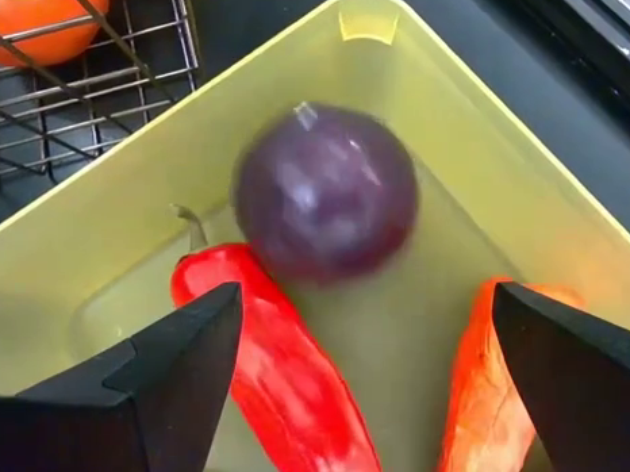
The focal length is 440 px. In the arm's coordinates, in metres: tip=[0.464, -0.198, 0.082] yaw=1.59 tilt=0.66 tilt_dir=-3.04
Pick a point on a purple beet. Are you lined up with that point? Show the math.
Purple beet: at (326, 188)
Where the gripper would land if it went straight down: (376, 330)
Error right in the picture ≈ -0.015 m
Error up in the picture ≈ 0.040 m
Picture right, in the arm's axes = (cos(yaw), sin(yaw)) = (cos(1.59), sin(1.59)) = (-0.019, 1.000)
Picture up, in the arm's axes = (-sin(yaw), cos(yaw)) = (-1.000, -0.019)
Move = error right * picture right + error up * picture up = -0.015 * (-0.019, 1.000) + 0.040 * (-1.000, -0.019) = (-0.040, -0.016) m
Target = tip + move = (0.464, -0.198) + (-0.040, -0.016) = (0.424, -0.214) m
Distance to move = sqrt((-0.040)^2 + (-0.016)^2) = 0.043 m
Lined up (within 0.02 m)? 0.043 >= 0.02, so no
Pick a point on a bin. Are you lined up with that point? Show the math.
Bin: at (52, 287)
Where the gripper would land if it went straight down: (376, 330)
Error right in the picture ≈ -0.123 m
Error up in the picture ≈ 0.013 m
Picture right, in the arm's axes = (cos(yaw), sin(yaw)) = (cos(1.59), sin(1.59)) = (-0.019, 1.000)
Picture up, in the arm's axes = (-sin(yaw), cos(yaw)) = (-1.000, -0.019)
Move = error right * picture right + error up * picture up = -0.123 * (-0.019, 1.000) + 0.013 * (-1.000, -0.019) = (-0.011, -0.123) m
Target = tip + move = (0.464, -0.198) + (-0.011, -0.123) = (0.453, -0.321) m
Distance to move = sqrt((-0.011)^2 + (-0.123)^2) = 0.123 m
Lined up (within 0.02 m)? 0.123 >= 0.02, so no
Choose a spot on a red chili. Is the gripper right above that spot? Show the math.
Red chili: at (289, 390)
Where the gripper would land if it went straight down: (376, 330)
Error right in the picture ≈ -0.029 m
Error up in the picture ≈ -0.022 m
Picture right, in the arm's axes = (cos(yaw), sin(yaw)) = (cos(1.59), sin(1.59)) = (-0.019, 1.000)
Picture up, in the arm's axes = (-sin(yaw), cos(yaw)) = (-1.000, -0.019)
Move = error right * picture right + error up * picture up = -0.029 * (-0.019, 1.000) + (-0.022) * (-1.000, -0.019) = (0.023, -0.029) m
Target = tip + move = (0.464, -0.198) + (0.023, -0.029) = (0.487, -0.227) m
Distance to move = sqrt(0.023^2 + (-0.029)^2) = 0.037 m
Lined up (within 0.02 m)? 0.037 >= 0.02, so no
